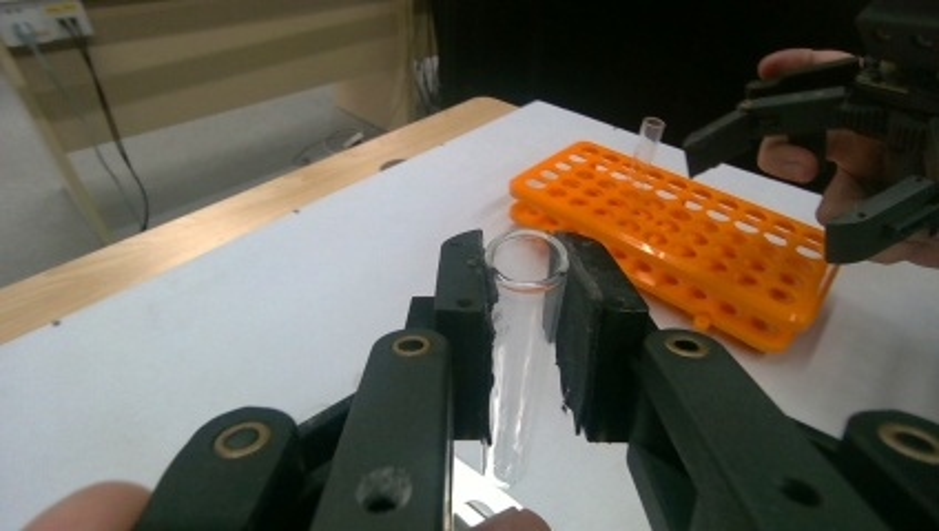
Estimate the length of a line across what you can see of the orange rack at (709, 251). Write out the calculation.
True size ≈ 24.0 cm
Opposite edges: (511, 182), (821, 303)
Apparent size = √((821 - 511)² + (303 - 182)²) = 333 px
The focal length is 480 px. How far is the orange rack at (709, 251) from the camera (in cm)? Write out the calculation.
Distance = focal length · true size / apparent size = 480 · 24.0 / 333 = 34.6 cm
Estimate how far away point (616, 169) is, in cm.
44.2
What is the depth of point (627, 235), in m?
0.361
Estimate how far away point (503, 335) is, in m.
0.094
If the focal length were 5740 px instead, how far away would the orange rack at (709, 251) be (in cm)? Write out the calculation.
Distance = focal length · true size / apparent size = 5740 · 24.0 / 333 = 413.7 cm
